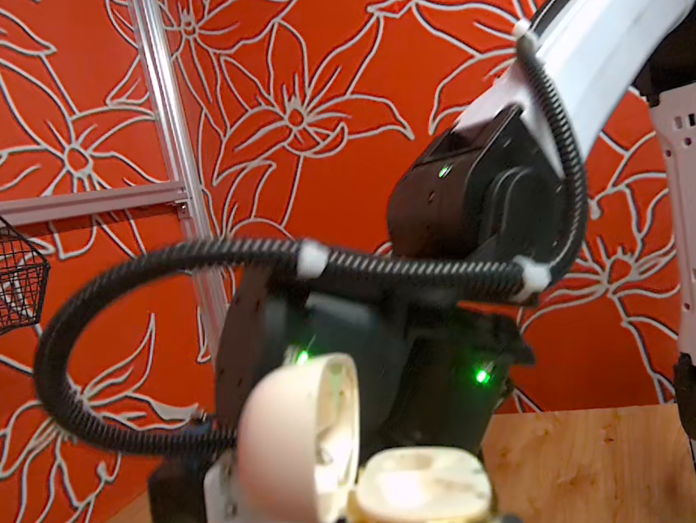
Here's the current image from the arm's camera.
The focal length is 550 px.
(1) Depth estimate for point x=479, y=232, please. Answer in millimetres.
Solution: Depth: 232 millimetres.
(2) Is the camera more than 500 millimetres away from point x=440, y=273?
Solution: Nope
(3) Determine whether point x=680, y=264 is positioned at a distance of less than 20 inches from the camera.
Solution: Yep
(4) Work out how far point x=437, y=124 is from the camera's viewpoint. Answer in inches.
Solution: I'd estimate 31 inches.
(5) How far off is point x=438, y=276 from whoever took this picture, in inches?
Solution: About 9 inches from the camera.
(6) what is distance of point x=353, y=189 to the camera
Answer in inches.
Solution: It's roughly 34 inches from the lens.
